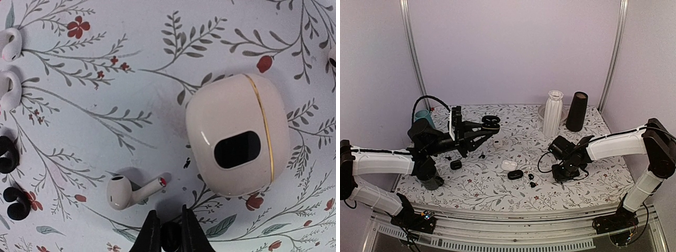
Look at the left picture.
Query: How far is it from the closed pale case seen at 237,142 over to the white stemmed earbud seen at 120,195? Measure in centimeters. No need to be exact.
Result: 6 cm.
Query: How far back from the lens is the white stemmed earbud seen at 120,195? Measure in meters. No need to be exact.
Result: 0.08 m.
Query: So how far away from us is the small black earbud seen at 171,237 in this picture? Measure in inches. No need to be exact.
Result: 3 in.
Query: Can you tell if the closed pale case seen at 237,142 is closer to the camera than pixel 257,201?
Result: Yes.
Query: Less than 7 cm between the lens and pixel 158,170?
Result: No.
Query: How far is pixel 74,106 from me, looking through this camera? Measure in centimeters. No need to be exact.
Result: 9 cm.
